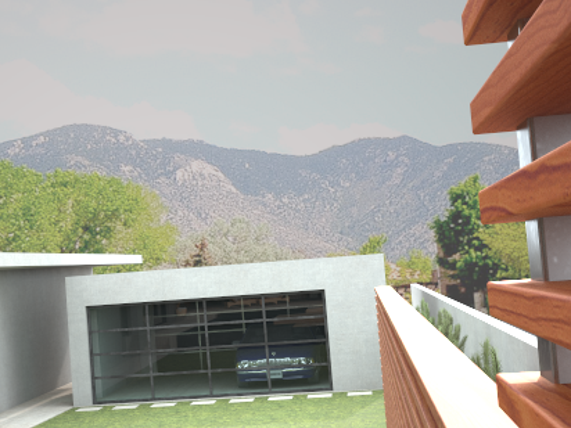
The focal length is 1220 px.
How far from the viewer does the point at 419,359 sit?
3.43 meters

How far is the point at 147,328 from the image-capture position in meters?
26.2

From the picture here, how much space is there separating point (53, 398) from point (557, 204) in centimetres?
2836

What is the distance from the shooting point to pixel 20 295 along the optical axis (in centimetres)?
2794

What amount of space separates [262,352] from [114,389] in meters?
3.29

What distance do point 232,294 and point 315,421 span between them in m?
5.57

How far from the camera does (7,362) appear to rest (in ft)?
87.2

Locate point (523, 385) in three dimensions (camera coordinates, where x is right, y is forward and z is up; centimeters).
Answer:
(20, 106, -14)

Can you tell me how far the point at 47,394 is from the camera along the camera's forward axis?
96.3 ft

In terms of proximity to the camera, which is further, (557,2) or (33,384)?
(33,384)

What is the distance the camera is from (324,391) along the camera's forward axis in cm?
2588

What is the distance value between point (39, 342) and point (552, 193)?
29418mm

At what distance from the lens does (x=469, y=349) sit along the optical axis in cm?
1899

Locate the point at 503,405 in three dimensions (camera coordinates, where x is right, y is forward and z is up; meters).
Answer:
(0.19, 1.12, -0.17)

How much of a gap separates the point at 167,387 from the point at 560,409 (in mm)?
25620

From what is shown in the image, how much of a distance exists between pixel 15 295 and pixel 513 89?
90.3 ft

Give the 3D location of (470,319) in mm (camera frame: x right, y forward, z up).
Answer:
(2670, 18242, -1528)

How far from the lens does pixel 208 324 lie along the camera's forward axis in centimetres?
2608

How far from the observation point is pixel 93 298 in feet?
85.7
